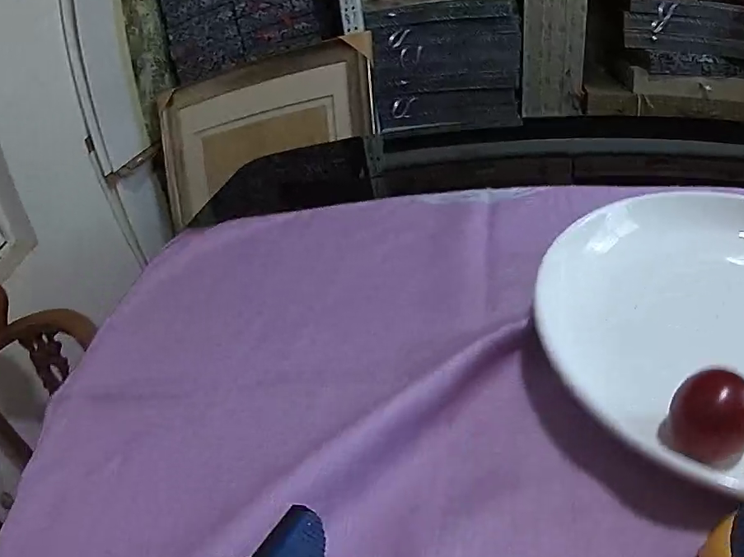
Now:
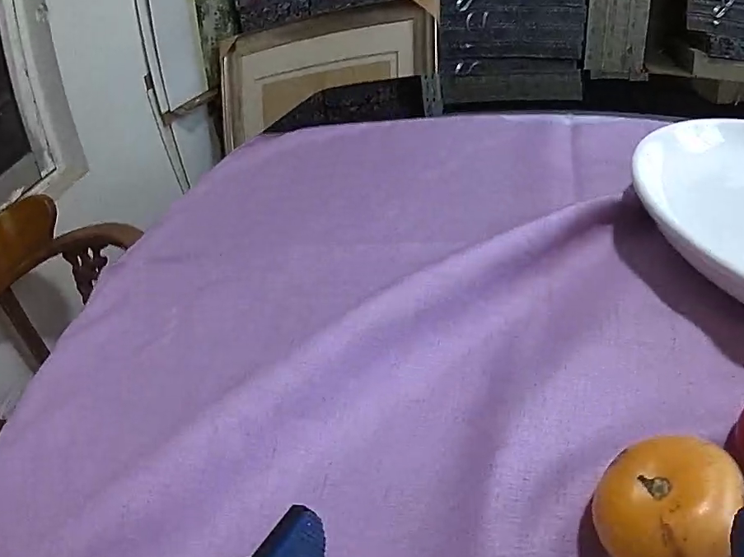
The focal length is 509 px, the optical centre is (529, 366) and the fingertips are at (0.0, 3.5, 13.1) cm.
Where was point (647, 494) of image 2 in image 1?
out of view
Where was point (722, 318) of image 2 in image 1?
[625, 469]
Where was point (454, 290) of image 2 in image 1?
[357, 466]
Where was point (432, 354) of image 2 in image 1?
[342, 531]
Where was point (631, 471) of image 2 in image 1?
out of view
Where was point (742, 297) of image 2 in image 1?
[642, 453]
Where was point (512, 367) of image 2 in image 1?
[415, 546]
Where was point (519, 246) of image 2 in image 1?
[422, 401]
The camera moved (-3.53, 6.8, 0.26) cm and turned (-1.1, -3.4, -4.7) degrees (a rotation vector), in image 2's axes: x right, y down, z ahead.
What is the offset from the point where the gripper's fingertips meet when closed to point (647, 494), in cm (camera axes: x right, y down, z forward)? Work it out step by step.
Match in image 1: out of view, so can't triangulate
Depth by eye ≈ 13.0 cm
Right of the camera ≈ 3.1 cm
Down from the camera ≈ 3.4 cm
From the fingertips = (right, down, depth) − fingertips = (3.1, 3.4, 13.0) − (0.0, 3.5, 13.1) = (3.1, -0.1, -0.1) cm
Between the fingers? maybe
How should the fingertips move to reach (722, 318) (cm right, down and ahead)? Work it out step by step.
Match in image 1: (625, 469)
Lens distortion: small
Corrected for the turn = (625, 469) rotated by (1.1, 3.4, 4.7) degrees = (648, 469)
Disparity in y = 469 − 318 = 151 px
Pixels from centre = 469 − 366 = 103 px
Depth = (focal length × move down − pixels from centre × move ahead) / disparity = (509 × 6.8 − 103 × 0.26) / 151 = (3461.2 − 26.78) / 151 = 3434.42 / 151 = 22.7 cm
Right of the camera ≈ 9.1 cm
Down from the camera ≈ -2.3 cm
From the fingertips = (right, down, depth) − fingertips = (9.1, -2.3, 22.7) − (0.0, 3.5, 13.1) = (9.1, -5.8, 9.6) cm
Between the fingers? no
